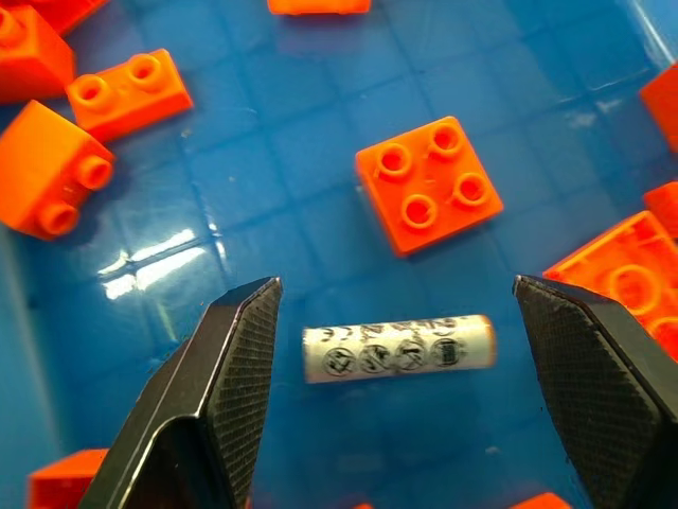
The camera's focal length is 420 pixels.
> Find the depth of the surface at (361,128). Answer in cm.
13.1
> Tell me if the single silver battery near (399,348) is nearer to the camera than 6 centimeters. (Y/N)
N
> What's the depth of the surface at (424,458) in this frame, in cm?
11.1
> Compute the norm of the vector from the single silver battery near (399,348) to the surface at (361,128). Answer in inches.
2.7
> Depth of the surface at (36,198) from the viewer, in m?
0.107
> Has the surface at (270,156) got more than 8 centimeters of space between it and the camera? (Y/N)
Y
